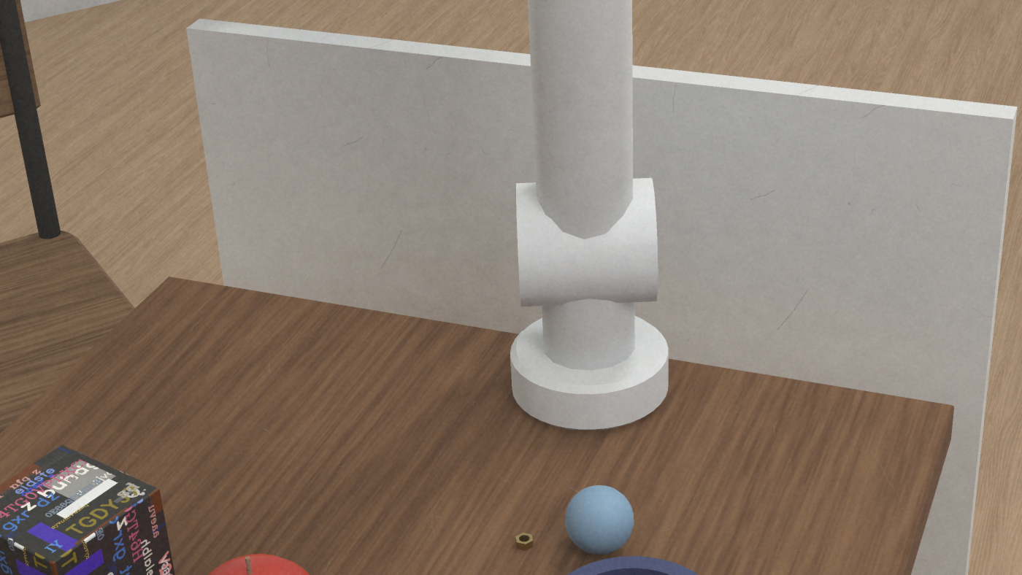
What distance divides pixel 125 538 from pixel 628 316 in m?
0.373

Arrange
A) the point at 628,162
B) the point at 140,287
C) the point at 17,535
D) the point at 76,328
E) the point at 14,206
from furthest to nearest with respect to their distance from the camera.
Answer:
the point at 14,206, the point at 140,287, the point at 76,328, the point at 628,162, the point at 17,535

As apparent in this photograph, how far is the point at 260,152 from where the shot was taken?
137.1 cm

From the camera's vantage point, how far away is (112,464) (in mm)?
1136

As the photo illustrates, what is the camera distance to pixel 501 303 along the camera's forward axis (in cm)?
135.7

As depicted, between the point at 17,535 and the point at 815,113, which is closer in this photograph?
the point at 17,535

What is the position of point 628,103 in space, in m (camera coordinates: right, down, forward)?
(0.070, -0.108, 1.051)

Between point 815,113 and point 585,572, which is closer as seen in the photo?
point 585,572

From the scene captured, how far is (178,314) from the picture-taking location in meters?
1.295

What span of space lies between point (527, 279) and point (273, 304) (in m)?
0.275

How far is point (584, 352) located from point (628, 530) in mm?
152

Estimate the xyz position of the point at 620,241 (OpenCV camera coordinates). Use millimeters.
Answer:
(67, -28, 1089)

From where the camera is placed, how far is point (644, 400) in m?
1.142

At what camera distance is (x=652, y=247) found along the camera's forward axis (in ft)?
3.574

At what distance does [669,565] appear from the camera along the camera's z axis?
3.234 ft

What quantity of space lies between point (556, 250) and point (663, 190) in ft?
0.624

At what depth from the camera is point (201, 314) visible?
4.243 ft
